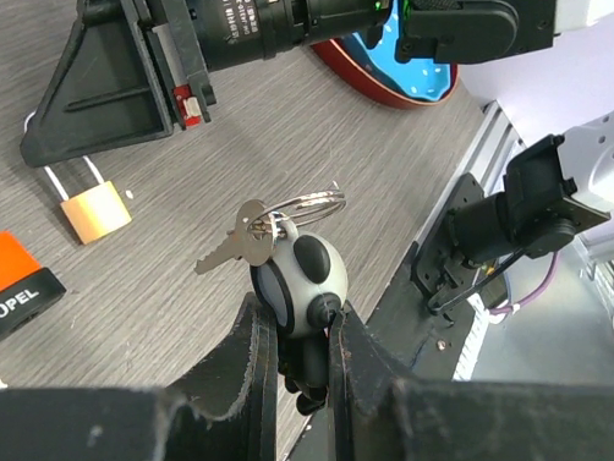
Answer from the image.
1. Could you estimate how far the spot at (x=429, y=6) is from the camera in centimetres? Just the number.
21.7
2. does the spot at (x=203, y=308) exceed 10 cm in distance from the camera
Yes
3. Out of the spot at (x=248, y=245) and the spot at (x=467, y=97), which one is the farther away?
spot at (x=467, y=97)
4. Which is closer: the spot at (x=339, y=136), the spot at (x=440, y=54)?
spot at (x=440, y=54)
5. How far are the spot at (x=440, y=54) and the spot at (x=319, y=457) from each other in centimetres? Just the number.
26.0
